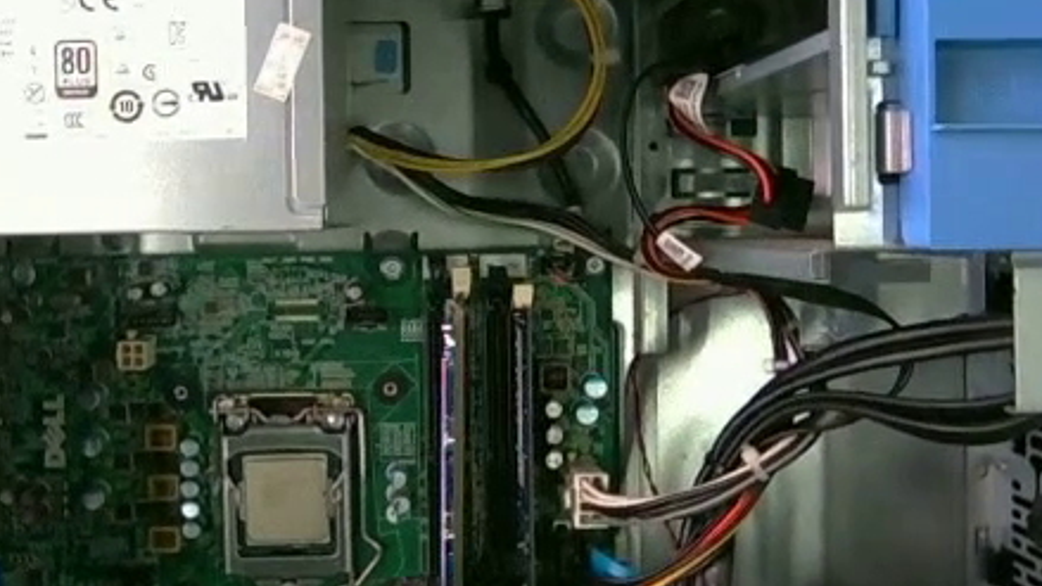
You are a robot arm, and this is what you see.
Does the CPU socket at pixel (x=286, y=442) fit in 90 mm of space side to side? Yes
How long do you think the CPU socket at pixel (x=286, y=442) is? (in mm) 65
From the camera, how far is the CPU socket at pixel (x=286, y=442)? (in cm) 33.3
